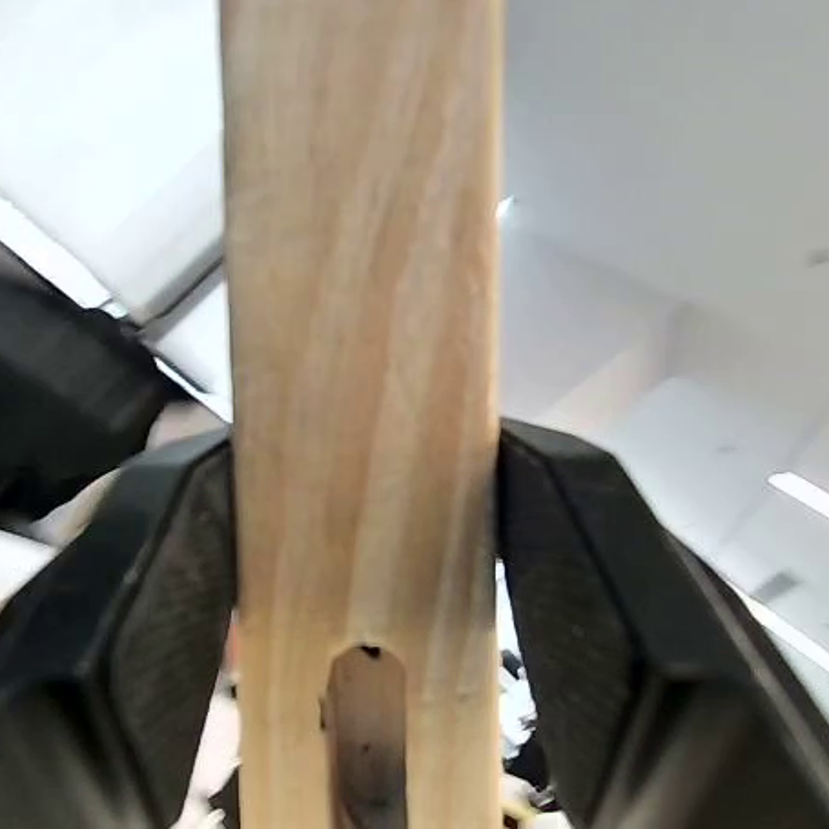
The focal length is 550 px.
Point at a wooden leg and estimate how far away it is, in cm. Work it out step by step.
Position in the image: (361, 55)
Endpoints: (235, 391), (492, 391)
Size in the image = 492 − 235 = 257 px
Real size ≈ 3.7 cm
Distance = focal length × real size / size in the image = 550 × 3.7 / 257 = 7.9 cm
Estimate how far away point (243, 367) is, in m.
0.080
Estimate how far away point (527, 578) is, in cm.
7.5
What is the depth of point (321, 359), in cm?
8.0
